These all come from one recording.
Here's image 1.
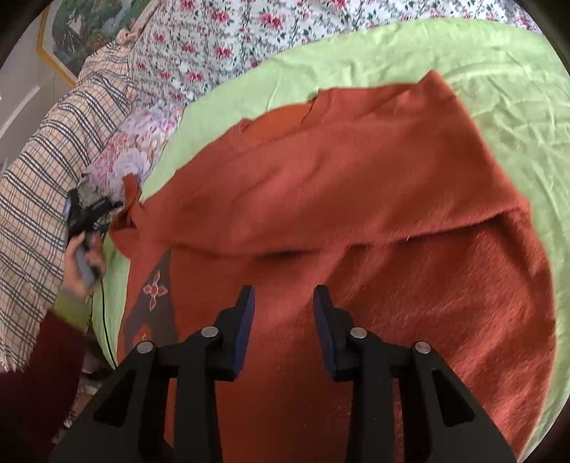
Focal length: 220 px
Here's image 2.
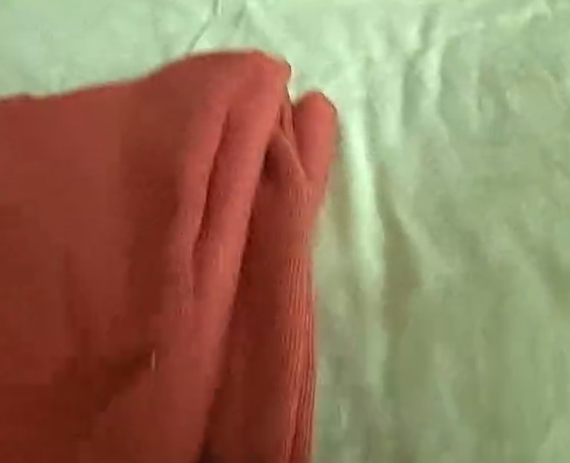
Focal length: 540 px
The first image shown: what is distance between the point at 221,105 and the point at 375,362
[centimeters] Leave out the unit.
52

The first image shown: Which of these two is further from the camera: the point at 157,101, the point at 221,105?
point at 157,101

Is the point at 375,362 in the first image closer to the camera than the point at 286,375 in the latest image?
yes

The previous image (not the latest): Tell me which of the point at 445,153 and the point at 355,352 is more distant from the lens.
point at 445,153

